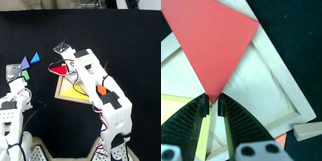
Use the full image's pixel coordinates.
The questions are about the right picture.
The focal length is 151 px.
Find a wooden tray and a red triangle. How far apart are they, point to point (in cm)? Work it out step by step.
Wooden tray: pixel (281, 83), depth ≈ 11.9 cm
Red triangle: pixel (210, 43), depth ≈ 10.4 cm
Gap in the image plane ≈ 6.1 cm
Depth gap = 11.9 - 10.4 = 1.5 cm
Total distance = √(gap in the image plane² + depth gap²) = √(6.1² + 1.5²) = 6.3 cm
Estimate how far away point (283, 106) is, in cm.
13.4
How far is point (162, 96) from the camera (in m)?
0.131
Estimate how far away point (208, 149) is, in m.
0.166
